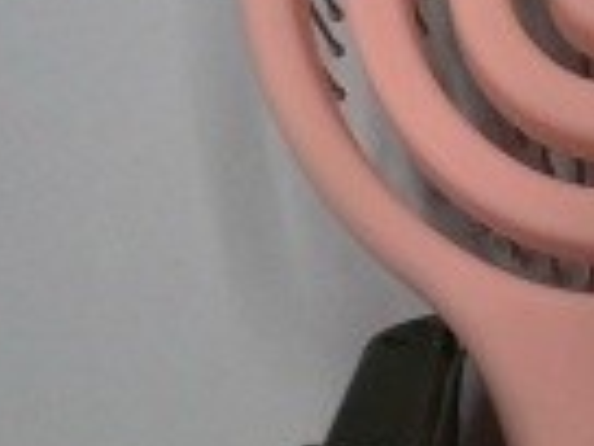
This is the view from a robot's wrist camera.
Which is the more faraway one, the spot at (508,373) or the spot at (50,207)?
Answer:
spot at (50,207)
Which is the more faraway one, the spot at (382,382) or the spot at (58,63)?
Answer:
spot at (58,63)
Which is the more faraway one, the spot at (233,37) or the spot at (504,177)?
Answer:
spot at (233,37)
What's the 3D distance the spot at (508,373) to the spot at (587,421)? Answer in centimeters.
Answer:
0.8
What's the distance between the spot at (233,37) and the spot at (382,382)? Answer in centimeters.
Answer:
6.4
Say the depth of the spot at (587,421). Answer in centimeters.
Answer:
7.4
